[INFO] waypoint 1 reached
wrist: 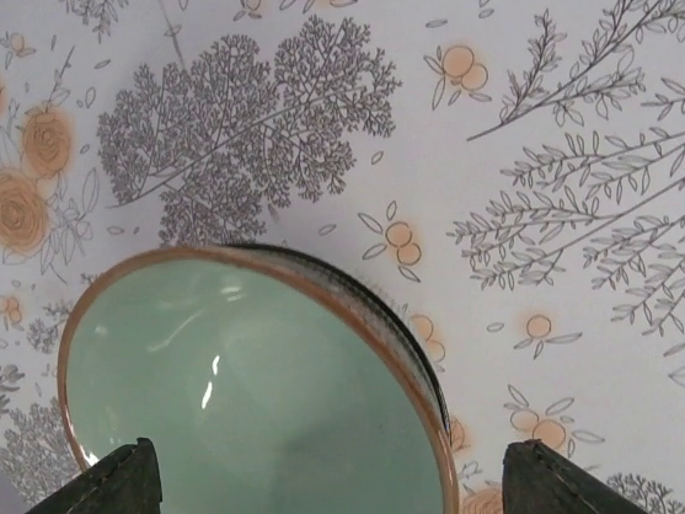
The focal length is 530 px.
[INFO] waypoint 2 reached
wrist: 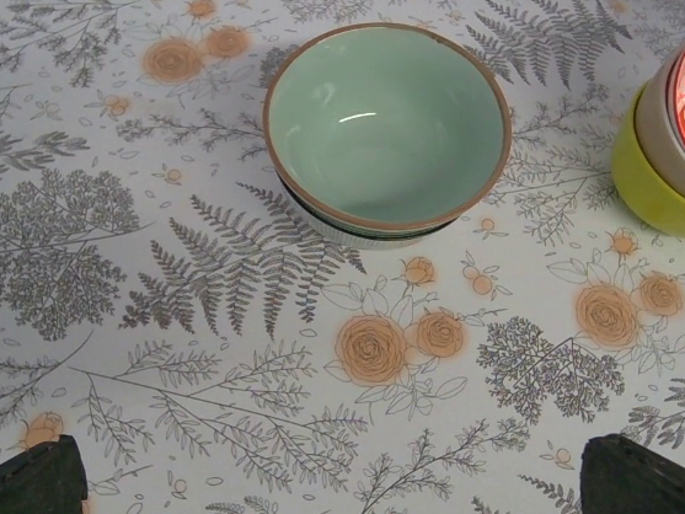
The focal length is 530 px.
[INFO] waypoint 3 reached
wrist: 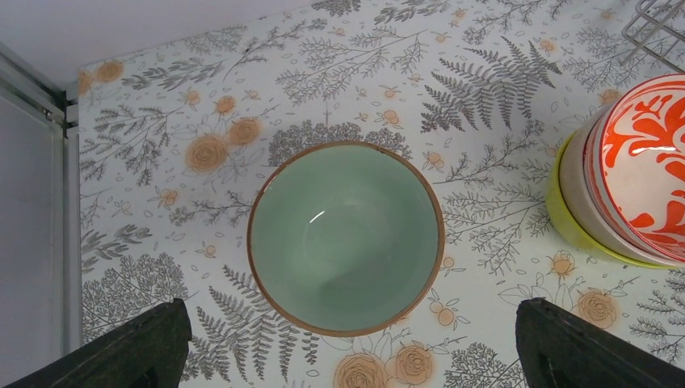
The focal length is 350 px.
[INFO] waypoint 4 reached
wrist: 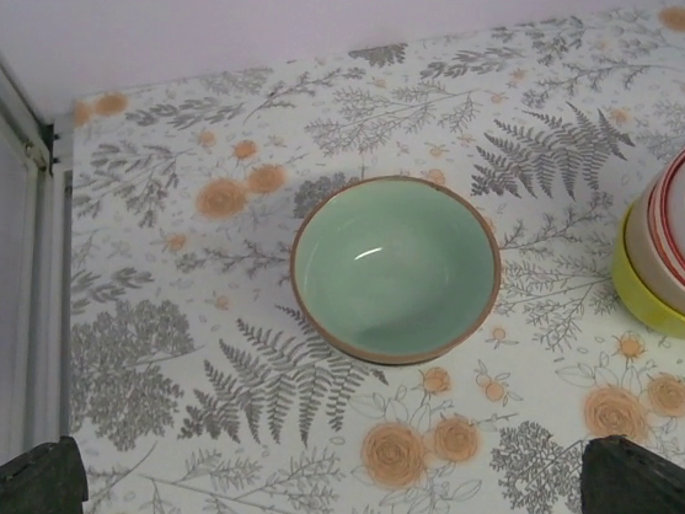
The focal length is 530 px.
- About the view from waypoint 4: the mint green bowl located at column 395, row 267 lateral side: Right
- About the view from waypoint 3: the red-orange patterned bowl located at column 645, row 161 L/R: Right
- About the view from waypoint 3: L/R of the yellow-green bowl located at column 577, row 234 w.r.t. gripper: Right
